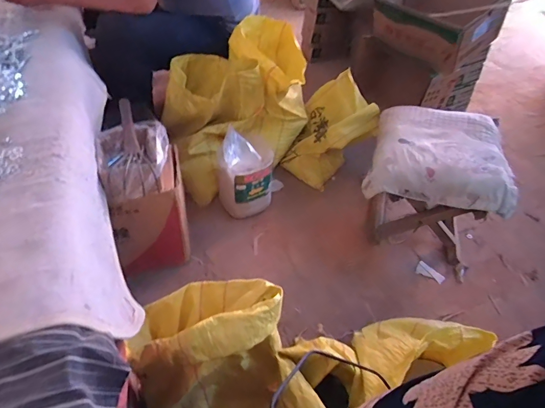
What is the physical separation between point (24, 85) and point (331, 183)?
94.3cm

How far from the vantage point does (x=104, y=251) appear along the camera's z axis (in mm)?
672

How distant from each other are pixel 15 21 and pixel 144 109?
1.289 feet

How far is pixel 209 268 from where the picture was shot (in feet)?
3.582

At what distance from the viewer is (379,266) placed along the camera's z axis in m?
1.105

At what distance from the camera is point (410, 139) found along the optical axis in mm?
1074

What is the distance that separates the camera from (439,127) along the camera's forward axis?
3.699ft

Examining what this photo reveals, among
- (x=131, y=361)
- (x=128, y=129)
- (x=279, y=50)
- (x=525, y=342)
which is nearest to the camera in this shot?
(x=525, y=342)

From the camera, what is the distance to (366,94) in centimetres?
190.8

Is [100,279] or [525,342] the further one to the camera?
[100,279]

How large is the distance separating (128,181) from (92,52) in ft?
1.733

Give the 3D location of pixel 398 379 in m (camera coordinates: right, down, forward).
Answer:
(0.216, 0.300, 0.635)

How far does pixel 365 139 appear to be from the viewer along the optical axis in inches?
51.43

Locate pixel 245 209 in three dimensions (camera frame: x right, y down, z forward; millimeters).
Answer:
(-83, 17, 1166)

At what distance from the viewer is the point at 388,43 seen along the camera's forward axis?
1.496 m

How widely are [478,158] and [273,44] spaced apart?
74.5cm

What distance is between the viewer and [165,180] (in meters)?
0.905

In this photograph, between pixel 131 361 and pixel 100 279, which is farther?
pixel 131 361

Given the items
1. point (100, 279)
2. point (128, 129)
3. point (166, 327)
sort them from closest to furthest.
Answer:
1. point (100, 279)
2. point (166, 327)
3. point (128, 129)

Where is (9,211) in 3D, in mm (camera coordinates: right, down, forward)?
(-408, 12, 592)

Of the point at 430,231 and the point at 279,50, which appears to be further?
the point at 279,50

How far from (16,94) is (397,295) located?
1079 millimetres

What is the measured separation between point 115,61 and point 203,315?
813mm
